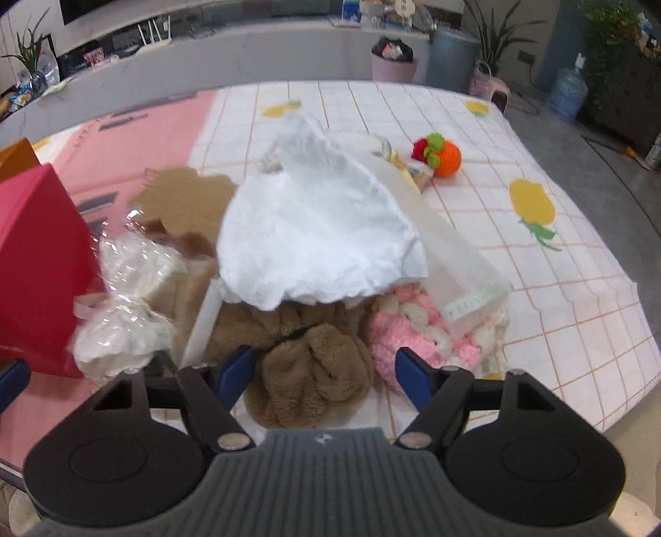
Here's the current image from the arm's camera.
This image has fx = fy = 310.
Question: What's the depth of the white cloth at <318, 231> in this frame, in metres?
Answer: 0.169 m

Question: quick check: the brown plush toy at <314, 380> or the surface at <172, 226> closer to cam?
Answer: The brown plush toy at <314, 380>

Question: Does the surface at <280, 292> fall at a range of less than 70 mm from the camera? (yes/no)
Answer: No

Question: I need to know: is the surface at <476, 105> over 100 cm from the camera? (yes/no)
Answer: No

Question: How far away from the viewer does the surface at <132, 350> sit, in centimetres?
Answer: 15.0 cm

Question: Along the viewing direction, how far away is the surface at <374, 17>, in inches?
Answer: 46.7 in

